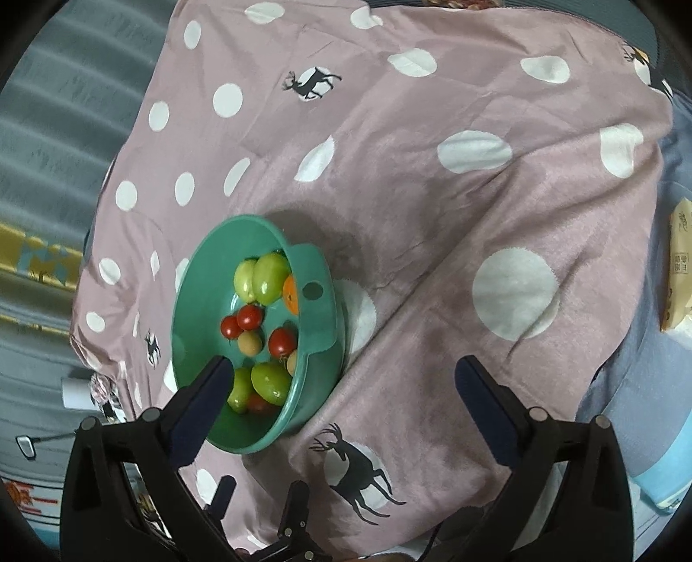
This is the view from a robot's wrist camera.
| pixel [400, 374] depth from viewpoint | 18.3 centimeters |
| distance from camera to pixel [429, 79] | 24.5 centimeters |
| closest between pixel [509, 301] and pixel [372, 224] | pixel [509, 301] |
